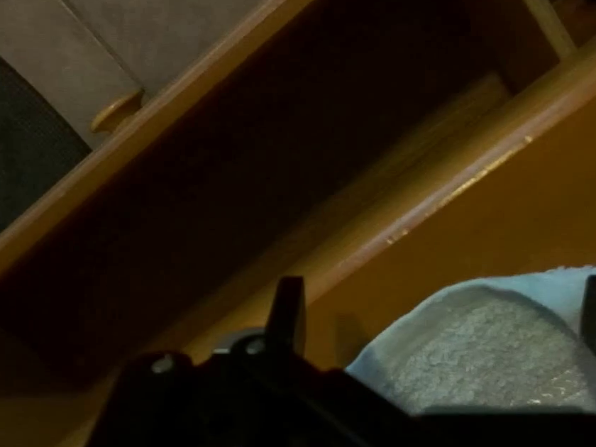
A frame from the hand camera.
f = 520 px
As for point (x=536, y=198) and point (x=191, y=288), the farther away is point (x=191, y=288).
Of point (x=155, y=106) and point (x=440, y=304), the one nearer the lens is point (x=440, y=304).
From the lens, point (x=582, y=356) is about 17.3 cm away.
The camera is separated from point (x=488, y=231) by 19.1 cm.
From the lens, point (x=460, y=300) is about 18.9 cm away.
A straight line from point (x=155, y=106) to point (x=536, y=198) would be 21.5 cm long.
